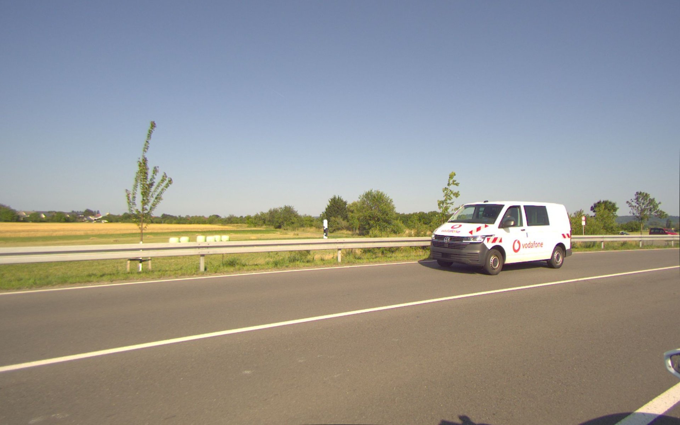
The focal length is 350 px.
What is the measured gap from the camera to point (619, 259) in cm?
1261

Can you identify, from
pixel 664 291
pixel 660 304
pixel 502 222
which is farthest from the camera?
pixel 502 222

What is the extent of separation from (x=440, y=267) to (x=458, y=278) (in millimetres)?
1698

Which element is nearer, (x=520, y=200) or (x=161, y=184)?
(x=520, y=200)

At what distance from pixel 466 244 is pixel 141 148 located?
10886 millimetres

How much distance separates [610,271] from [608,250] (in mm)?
7576

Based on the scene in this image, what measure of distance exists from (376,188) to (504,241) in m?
67.7

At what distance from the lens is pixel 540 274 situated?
8.84 metres

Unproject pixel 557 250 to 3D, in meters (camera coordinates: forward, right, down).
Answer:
(10.74, 6.64, 1.05)

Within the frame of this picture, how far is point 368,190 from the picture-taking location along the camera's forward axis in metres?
76.7

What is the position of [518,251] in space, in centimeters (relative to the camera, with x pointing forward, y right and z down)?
(974, 491, 99)

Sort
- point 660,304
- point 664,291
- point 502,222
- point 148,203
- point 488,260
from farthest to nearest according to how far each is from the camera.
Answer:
1. point 148,203
2. point 488,260
3. point 502,222
4. point 664,291
5. point 660,304

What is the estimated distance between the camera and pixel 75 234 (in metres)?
64.2

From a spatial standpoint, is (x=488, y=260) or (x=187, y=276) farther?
(x=488, y=260)

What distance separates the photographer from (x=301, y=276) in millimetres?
8047

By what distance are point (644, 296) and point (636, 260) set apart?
7.04 metres

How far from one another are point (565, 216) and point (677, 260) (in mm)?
5555

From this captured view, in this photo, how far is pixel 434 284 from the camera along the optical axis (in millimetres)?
7482

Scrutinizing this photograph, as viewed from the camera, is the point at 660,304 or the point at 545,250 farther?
the point at 545,250

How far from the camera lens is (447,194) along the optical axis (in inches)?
761

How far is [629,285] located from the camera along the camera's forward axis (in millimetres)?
7728

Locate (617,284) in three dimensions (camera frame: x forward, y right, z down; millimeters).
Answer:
(7786, 6146, 1490)

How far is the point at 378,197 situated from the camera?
247 feet
